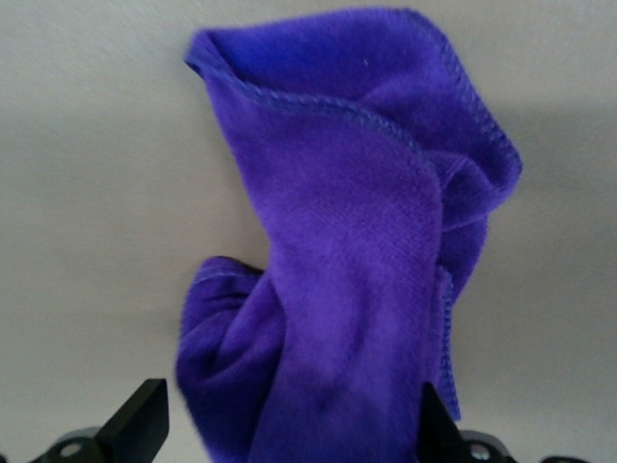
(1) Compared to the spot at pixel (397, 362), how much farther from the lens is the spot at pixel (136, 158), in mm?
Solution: 46
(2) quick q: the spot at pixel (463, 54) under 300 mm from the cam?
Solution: Yes.
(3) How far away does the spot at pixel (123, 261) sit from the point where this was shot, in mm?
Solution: 175
